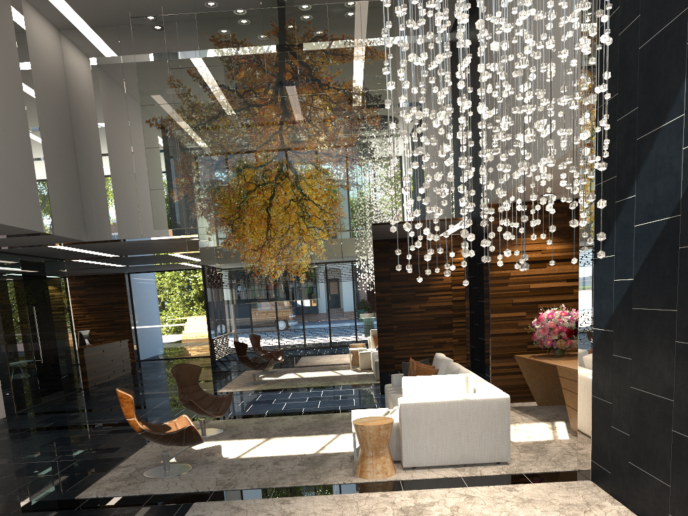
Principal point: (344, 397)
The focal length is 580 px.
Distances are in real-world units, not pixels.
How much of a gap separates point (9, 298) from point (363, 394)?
6447 millimetres

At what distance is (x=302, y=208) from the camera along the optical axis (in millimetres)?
8382

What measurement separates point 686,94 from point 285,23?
252 inches

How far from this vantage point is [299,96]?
812cm

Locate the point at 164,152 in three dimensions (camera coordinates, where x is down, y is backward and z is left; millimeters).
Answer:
(-3491, -8256, 2552)

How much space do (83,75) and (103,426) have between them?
5.44 metres

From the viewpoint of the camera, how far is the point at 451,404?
5.41 m

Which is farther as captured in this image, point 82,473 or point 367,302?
point 367,302

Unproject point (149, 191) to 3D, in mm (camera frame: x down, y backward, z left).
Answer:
(-3272, -9231, 3099)

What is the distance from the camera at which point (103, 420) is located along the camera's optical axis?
29.7 ft

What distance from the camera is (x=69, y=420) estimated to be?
9243 mm

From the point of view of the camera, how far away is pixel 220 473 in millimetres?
5821

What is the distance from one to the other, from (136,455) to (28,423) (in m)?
3.59

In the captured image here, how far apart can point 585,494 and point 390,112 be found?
6076 mm

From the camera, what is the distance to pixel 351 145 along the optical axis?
823cm

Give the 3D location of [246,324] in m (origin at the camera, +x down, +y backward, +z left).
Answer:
(-1.21, -9.59, 1.62)

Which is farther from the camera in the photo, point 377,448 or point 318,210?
point 318,210

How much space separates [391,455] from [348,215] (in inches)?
171

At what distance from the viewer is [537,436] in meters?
6.48

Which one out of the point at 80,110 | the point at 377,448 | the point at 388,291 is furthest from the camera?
the point at 388,291

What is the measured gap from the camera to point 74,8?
8.24 meters

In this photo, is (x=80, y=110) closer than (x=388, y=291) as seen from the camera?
Yes

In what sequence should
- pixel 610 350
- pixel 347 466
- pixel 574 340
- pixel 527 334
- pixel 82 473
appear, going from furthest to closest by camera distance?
pixel 527 334
pixel 574 340
pixel 82 473
pixel 347 466
pixel 610 350
